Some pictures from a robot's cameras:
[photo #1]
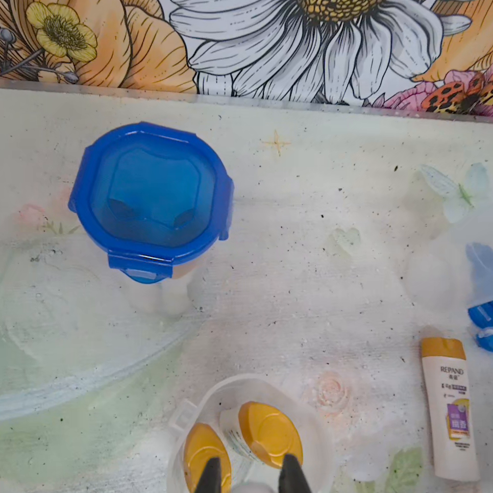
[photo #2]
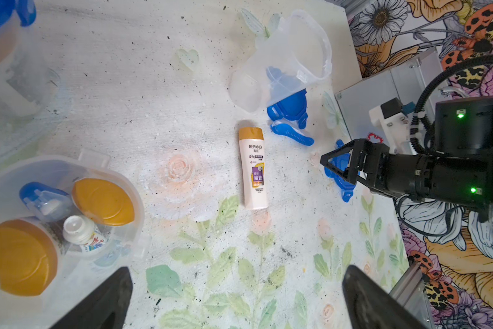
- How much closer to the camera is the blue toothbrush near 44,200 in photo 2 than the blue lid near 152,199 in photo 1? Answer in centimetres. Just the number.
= 5.8
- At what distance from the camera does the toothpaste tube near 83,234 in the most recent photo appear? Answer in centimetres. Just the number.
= 14.8
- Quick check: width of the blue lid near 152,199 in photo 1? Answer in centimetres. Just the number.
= 8.5
